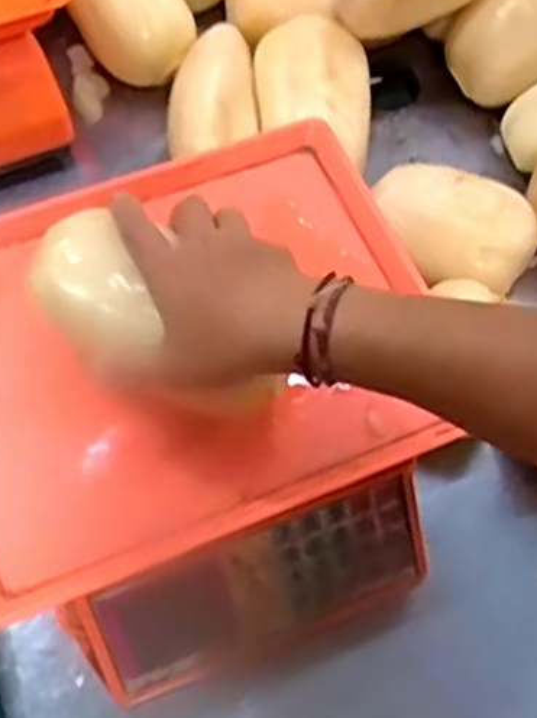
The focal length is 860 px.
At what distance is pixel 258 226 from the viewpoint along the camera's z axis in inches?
21.72

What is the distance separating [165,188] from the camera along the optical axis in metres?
0.553

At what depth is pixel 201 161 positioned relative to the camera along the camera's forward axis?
565 mm

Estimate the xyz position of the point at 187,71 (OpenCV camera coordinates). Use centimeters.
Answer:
(-6.2, -21.7, 67.8)

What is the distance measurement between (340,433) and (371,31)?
0.350m

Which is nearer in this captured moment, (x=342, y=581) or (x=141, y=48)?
(x=342, y=581)

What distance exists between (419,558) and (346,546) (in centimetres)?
5.0

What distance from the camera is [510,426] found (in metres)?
0.349

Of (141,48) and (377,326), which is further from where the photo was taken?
(141,48)

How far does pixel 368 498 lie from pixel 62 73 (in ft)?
1.518

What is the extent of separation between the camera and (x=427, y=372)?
1.154 ft

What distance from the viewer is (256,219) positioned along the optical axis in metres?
0.553

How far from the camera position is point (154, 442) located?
18.27 inches

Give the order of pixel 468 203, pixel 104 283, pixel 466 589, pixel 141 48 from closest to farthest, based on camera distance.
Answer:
pixel 104 283 < pixel 466 589 < pixel 468 203 < pixel 141 48

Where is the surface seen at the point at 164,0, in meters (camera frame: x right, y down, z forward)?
(-0.079, -0.269, 0.679)

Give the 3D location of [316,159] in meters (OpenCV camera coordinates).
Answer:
(0.030, -0.126, 0.565)

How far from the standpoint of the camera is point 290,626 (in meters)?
0.509

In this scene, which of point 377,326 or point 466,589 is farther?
point 466,589

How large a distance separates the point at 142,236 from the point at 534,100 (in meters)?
0.384

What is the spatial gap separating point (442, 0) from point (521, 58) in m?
0.081

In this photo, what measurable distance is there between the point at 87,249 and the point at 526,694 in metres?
0.376

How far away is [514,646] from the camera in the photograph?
544mm

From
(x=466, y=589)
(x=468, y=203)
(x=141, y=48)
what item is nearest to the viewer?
(x=466, y=589)
